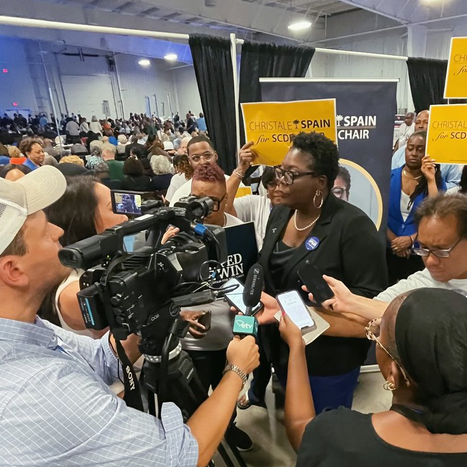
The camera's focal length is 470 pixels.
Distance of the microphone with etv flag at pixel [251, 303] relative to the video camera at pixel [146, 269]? About 393 mm.
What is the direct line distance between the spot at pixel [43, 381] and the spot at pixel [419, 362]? About 589 mm.
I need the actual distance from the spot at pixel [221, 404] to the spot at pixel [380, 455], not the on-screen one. About 389 mm.
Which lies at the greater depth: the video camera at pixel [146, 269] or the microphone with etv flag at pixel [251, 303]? The microphone with etv flag.
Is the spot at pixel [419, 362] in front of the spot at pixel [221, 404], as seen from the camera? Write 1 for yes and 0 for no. 1
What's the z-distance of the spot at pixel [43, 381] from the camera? About 749 mm.
